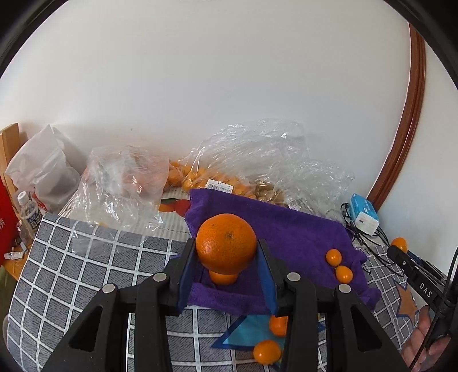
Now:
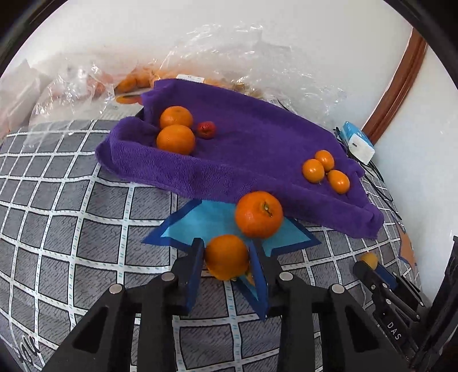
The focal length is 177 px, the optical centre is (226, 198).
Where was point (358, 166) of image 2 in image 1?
[362, 254]
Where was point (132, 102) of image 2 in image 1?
[170, 210]
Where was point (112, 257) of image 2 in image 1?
[190, 358]
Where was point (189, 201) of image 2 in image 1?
[238, 317]
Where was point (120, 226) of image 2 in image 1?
[192, 338]
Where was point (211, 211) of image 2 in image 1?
[253, 322]
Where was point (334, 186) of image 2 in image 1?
[340, 279]
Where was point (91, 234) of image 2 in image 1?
[171, 344]
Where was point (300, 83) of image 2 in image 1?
[315, 176]
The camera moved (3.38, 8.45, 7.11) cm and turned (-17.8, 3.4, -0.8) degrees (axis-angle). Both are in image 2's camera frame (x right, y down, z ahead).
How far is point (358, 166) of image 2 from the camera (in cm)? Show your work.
In image 1: (362, 254)
Lens distortion: too large to triangulate
Depth ≈ 23.1 cm
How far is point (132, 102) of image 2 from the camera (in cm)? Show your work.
In image 1: (170, 210)
Lens distortion: too large to triangulate
Depth ≈ 23.4 cm
